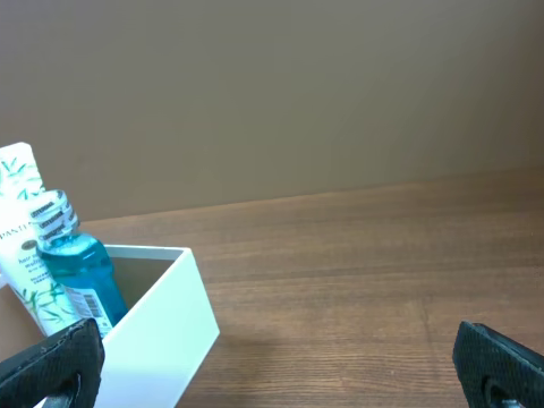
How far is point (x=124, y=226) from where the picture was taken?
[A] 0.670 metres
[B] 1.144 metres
A
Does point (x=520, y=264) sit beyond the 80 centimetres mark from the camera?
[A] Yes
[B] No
B
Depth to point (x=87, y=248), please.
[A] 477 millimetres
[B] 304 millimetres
B
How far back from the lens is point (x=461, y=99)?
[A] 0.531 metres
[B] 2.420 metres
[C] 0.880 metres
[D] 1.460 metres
A
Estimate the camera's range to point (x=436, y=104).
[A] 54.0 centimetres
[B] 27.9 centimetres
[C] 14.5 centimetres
A
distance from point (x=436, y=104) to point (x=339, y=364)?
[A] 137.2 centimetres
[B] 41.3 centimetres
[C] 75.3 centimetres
B
